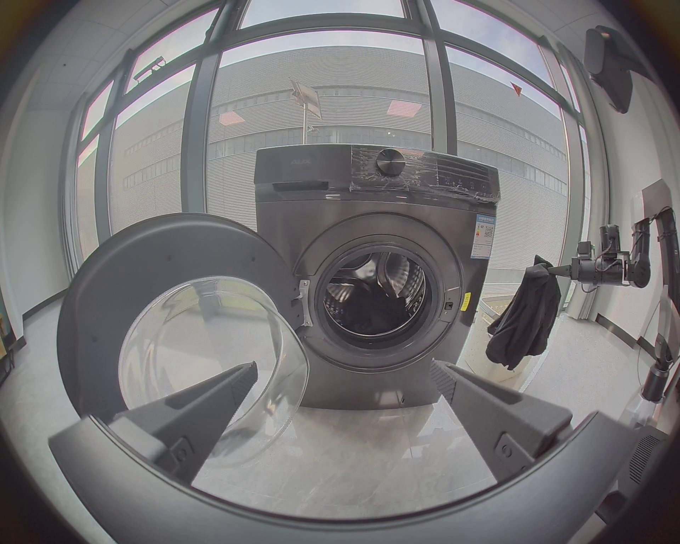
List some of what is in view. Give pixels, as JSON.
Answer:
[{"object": "round screw", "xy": [181, 452]}]

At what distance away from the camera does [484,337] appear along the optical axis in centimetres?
67.4

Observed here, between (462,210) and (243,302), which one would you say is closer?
(243,302)

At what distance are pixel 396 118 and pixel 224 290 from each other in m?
1.197

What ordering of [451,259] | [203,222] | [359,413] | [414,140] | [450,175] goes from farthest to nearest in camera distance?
[414,140] → [359,413] → [451,259] → [450,175] → [203,222]

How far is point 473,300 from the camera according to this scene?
1.435ft

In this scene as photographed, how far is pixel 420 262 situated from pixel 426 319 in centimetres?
16.8

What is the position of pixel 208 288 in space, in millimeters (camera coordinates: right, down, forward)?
(-180, 23, 220)

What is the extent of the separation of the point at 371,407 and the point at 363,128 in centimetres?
133.7

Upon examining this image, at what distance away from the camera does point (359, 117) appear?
845 mm

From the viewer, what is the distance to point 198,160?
2.848 ft

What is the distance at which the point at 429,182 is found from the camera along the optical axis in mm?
345

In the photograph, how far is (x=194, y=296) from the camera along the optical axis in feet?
0.668

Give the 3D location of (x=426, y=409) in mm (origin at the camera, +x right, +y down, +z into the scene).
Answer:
(344, 546, 580)

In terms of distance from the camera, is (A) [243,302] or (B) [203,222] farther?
(A) [243,302]

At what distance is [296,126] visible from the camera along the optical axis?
2.888 ft

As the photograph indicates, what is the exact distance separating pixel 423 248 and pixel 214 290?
42.3 cm

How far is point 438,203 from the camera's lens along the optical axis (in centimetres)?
36.3
